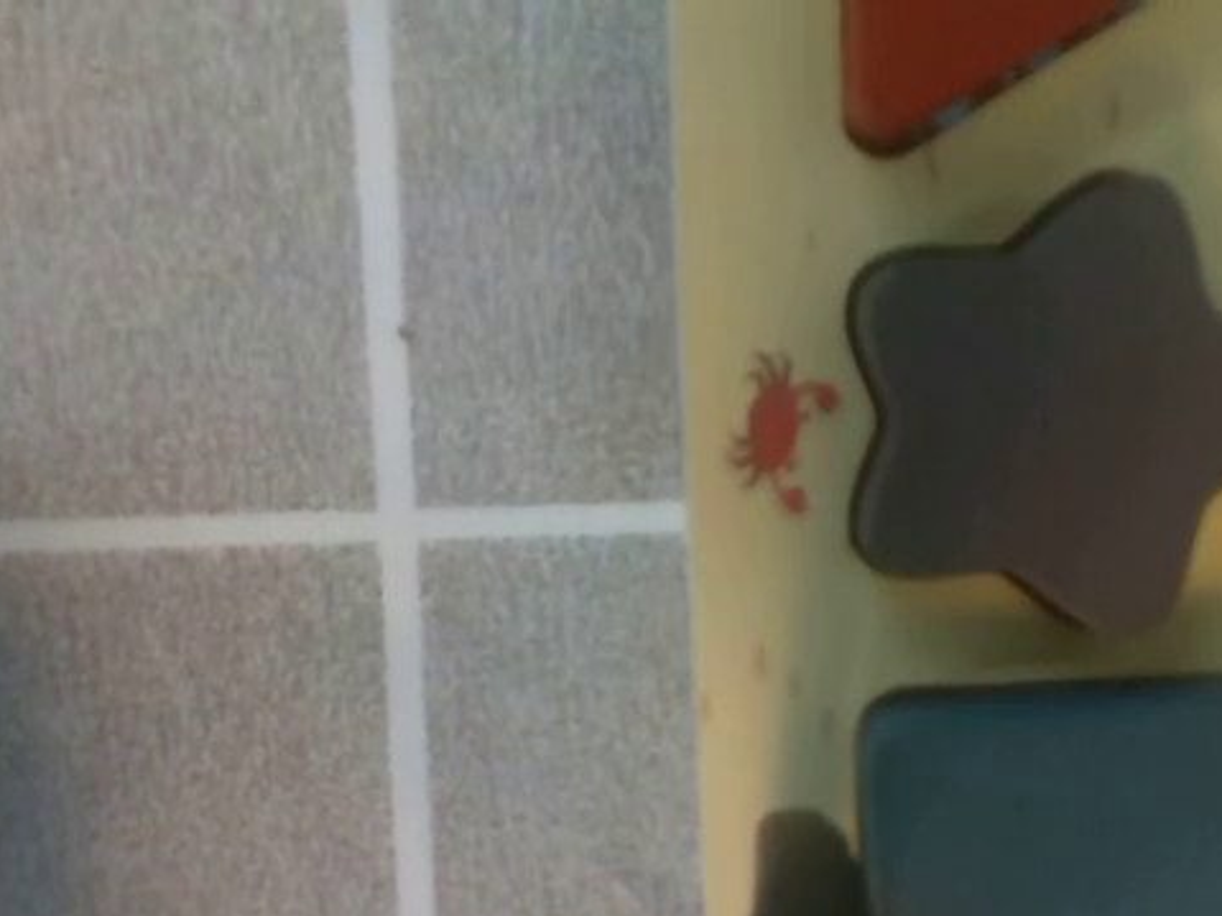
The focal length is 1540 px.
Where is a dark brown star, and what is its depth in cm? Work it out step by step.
Position in the image: (1065, 394)
Opposite edges: (1075, 185), (1085, 626)
Span in pixels = √((1085 − 1075)² + (626 − 185)²) = 441 px
True span ≈ 3.5 cm
Distance = focal length × true span / span in pixels = 1540 × 3.5 / 441 = 12.2 cm
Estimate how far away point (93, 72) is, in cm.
12.5
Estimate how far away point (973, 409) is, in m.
0.121
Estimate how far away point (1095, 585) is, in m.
0.124
